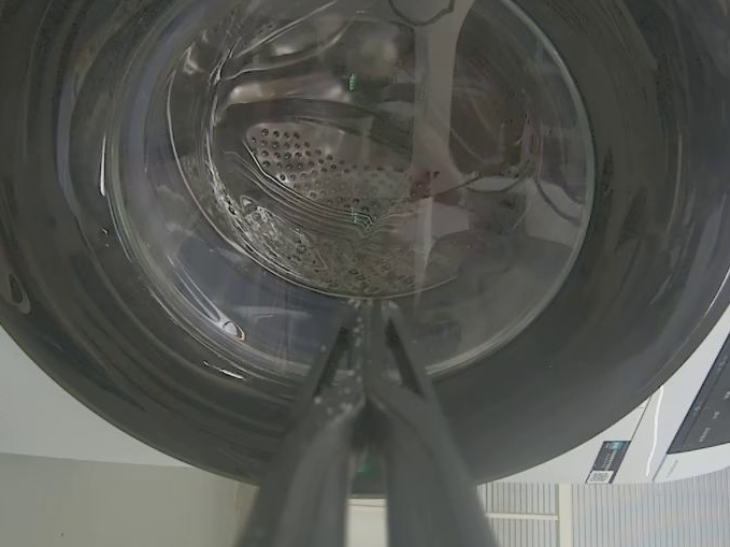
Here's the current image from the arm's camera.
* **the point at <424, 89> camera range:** 13 inches
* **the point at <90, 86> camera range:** 12 inches
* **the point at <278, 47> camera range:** 13 inches
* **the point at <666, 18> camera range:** 10 inches
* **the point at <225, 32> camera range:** 12 inches
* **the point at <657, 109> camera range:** 11 inches
